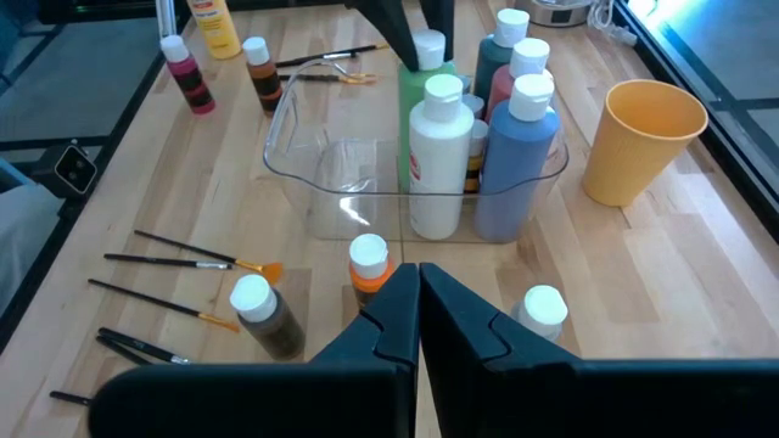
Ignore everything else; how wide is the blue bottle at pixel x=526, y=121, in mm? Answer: It measures about 43 mm.
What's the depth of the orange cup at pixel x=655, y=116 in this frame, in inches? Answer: 14.7 in.
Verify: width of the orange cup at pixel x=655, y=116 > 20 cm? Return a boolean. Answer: false
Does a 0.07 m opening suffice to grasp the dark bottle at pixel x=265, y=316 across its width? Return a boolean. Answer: true
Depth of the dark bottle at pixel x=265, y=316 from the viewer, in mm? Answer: Estimated at 267 mm.
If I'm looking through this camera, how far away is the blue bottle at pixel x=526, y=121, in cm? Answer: Depth: 28.0 cm.
